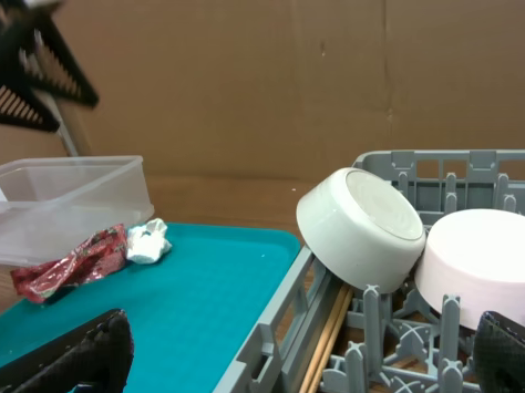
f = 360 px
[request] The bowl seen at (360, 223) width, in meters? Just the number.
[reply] 0.100
